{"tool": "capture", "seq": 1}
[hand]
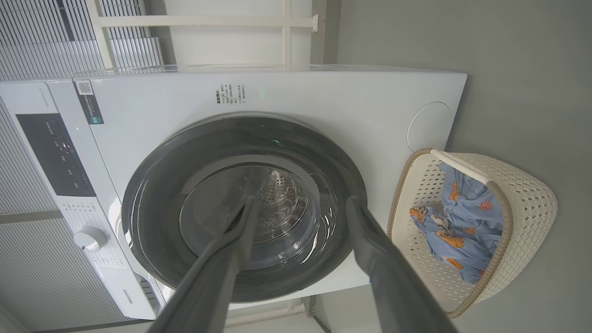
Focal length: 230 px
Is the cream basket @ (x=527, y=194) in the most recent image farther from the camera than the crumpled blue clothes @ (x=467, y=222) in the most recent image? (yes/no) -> no
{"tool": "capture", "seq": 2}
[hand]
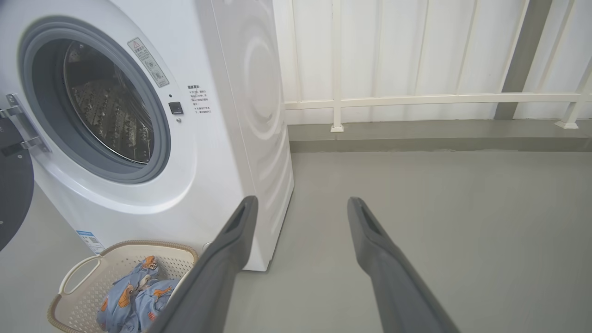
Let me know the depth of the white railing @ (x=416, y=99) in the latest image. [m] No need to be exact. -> 1.08 m
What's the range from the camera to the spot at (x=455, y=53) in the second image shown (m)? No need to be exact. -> 0.98 m
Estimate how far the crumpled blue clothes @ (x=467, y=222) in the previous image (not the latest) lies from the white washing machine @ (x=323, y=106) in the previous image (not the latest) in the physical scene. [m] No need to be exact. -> 0.31 m
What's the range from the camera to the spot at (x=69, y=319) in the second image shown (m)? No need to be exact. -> 0.45 m
